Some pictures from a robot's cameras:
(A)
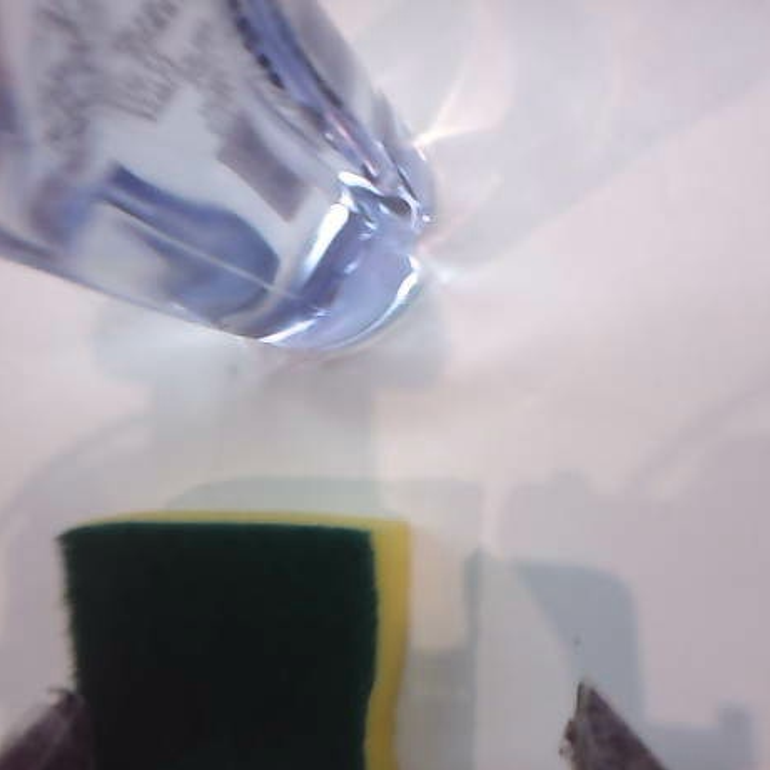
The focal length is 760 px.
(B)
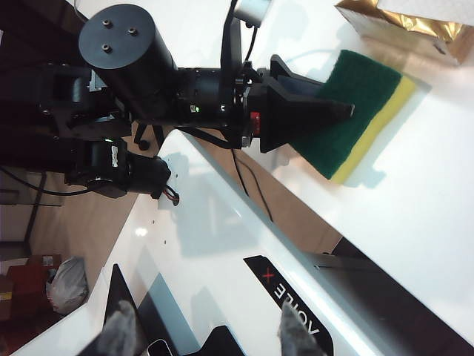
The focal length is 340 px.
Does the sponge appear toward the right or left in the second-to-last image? left
